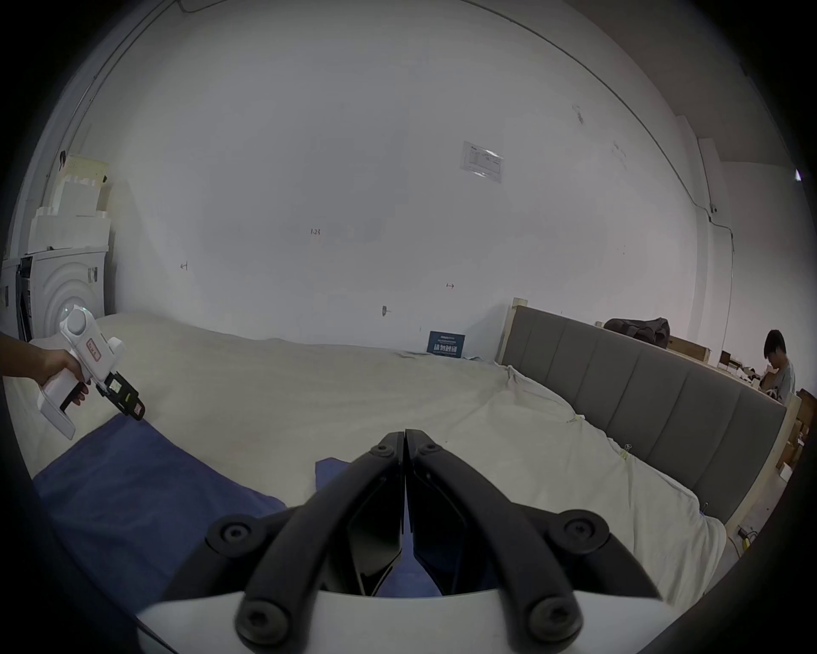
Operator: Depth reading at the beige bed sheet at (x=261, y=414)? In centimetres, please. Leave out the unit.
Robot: 42.5
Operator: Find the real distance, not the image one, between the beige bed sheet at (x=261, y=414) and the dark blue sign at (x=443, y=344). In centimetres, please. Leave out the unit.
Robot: 84.1
